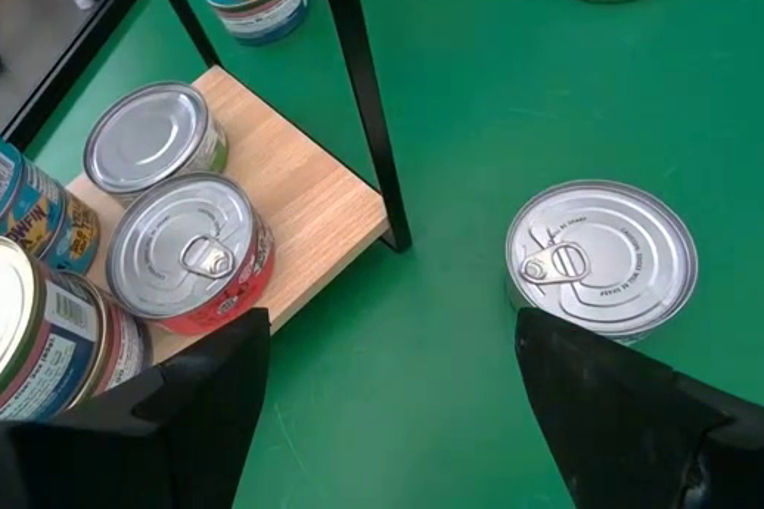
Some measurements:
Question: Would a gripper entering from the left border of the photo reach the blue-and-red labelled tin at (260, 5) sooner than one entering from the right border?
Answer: yes

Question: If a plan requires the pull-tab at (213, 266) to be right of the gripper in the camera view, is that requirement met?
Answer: no

